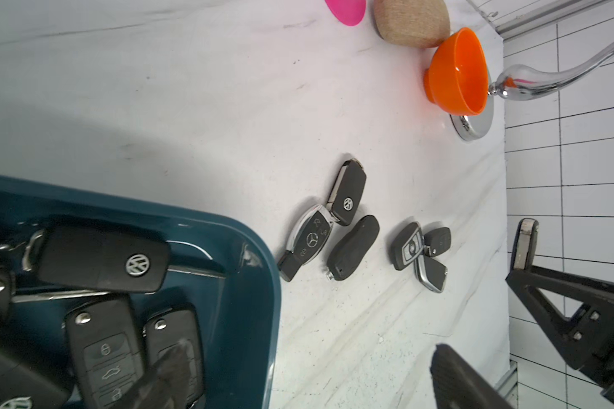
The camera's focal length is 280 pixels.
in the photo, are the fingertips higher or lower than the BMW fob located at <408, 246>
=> Lower.
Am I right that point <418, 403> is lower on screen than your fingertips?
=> Yes.
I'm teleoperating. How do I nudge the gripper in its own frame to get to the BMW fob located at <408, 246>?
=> 12.9 centimetres to the right / 12.5 centimetres down / 22.9 centimetres forward.
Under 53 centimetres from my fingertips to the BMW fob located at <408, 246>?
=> Yes.
